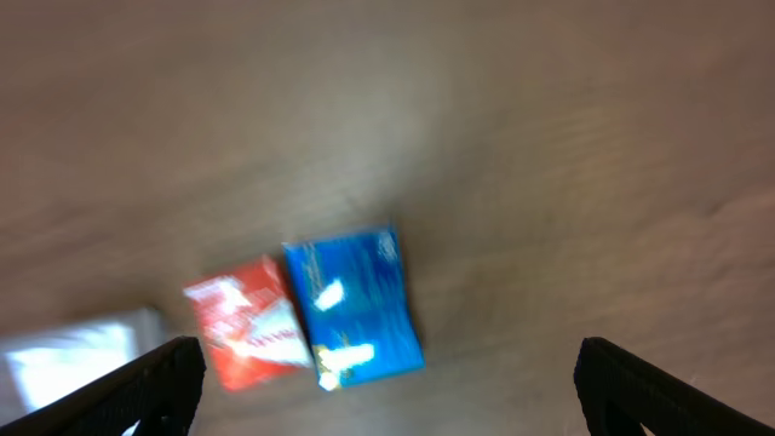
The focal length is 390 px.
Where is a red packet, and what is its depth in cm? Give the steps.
Pixel: (254, 339)
Endpoints: (228, 273), (268, 380)
Span in the image = sqrt((268 - 228)^2 + (380 - 273)^2) = 114 px
Physical span: about 8.7 cm
Depth = focal length * physical span / span in the image = 390 * 8.7 / 114 = 29.8 cm
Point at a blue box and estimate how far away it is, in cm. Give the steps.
Pixel: (345, 268)
Endpoints: (339, 236), (370, 379)
Span in the image = sqrt((370 - 339)^2 + (379 - 236)^2) = 146 px
Physical span: about 11.2 cm
Depth = focal length * physical span / span in the image = 390 * 11.2 / 146 = 29.9 cm
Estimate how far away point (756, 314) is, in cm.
32.6
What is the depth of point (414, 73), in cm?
31.4
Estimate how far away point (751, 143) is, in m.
0.317
